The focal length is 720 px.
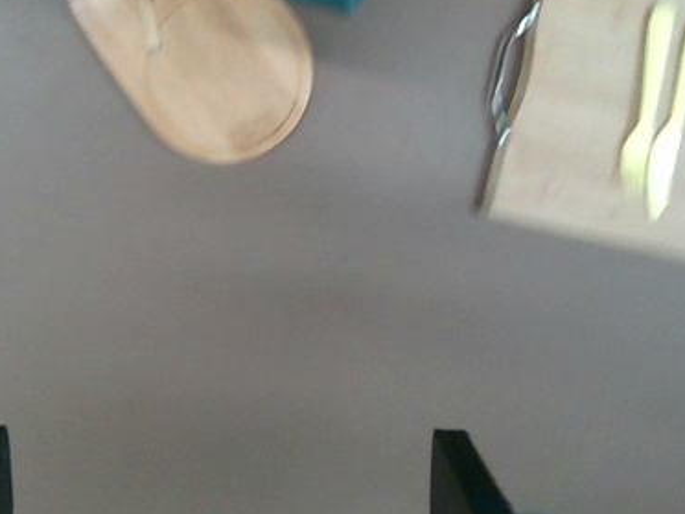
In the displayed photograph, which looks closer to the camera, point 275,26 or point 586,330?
point 275,26

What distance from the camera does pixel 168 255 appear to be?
0.555m

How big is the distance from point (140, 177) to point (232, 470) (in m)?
0.259

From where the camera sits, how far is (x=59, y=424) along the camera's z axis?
21.89 inches

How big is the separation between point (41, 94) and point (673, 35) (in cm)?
52.6

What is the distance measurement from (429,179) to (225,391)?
0.246m

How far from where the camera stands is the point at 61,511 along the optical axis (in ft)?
1.874

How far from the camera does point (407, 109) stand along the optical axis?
1.940 feet

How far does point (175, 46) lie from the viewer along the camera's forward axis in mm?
514

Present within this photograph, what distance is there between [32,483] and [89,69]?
0.330 meters

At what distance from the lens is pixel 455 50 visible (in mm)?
593

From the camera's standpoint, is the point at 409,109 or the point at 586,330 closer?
the point at 409,109

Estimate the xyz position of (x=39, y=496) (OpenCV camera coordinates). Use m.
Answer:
(-0.243, 0.192, 0.563)

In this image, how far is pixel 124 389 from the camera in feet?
1.858

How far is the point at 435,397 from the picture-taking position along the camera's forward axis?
0.656m

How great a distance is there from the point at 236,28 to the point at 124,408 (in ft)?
1.027

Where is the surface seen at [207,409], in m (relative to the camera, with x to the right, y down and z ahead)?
(-0.112, 0.126, 0.592)

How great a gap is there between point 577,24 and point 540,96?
2.64 inches

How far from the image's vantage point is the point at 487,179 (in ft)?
2.054

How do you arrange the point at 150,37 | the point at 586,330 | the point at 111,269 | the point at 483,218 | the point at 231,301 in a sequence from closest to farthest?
the point at 150,37 → the point at 111,269 → the point at 231,301 → the point at 483,218 → the point at 586,330

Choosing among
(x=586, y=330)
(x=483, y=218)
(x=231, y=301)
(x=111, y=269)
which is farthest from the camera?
(x=586, y=330)

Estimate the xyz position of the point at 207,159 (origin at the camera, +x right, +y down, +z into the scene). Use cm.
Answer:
(-10.4, -7.6, 54.1)
